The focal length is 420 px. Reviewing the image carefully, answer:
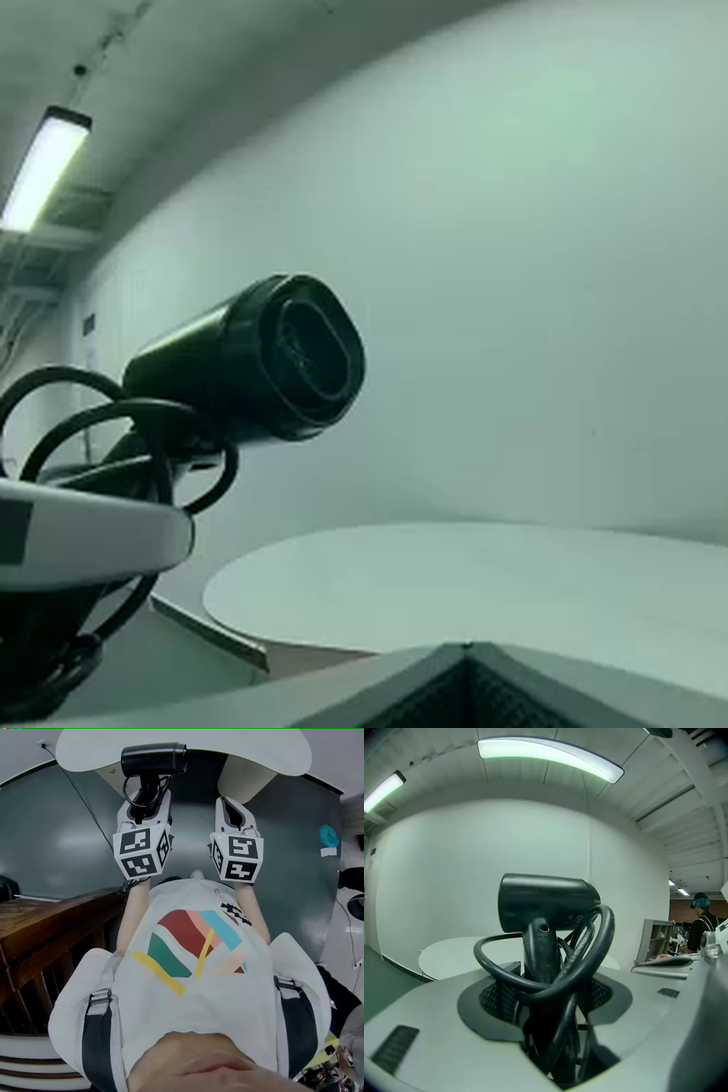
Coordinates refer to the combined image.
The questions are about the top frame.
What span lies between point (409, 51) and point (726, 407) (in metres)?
1.337

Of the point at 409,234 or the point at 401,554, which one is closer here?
the point at 401,554

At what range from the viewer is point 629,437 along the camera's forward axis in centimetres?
73.8

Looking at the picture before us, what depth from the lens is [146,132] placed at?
222.0cm

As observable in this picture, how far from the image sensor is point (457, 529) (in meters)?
0.929

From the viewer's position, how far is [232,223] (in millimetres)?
1724

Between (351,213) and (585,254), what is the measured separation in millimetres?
722

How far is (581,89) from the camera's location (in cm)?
84.7

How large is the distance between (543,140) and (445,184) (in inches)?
10.75

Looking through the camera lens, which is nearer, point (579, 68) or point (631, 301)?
point (631, 301)

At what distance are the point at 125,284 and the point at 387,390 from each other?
208.0cm

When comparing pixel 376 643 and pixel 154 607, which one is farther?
pixel 154 607

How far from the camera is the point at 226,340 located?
16.8 cm

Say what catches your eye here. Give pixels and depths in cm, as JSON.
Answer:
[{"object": "table", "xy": [623, 604], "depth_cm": 43.8}, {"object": "hair dryer", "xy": [251, 359], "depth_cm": 16.3}]

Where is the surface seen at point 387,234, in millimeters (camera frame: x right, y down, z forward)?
(59, -366, 1190)

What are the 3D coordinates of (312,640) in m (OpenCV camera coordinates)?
(-0.080, 0.349, 0.478)

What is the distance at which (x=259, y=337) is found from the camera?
16.3 centimetres

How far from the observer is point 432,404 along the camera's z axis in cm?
105.7
